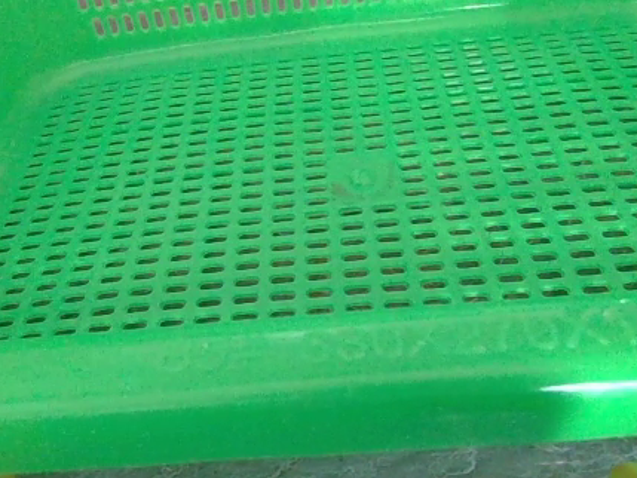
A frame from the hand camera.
[INFO] green basket pixel: (303, 398)
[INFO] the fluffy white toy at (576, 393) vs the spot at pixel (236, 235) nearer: no fluffy white toy visible
[INFO] the spot at pixel (97, 128) z distance from camera (meters): 0.249
[INFO] distance the spot at pixel (18, 89) to the spot at pixel (520, 370) (meters): 0.257
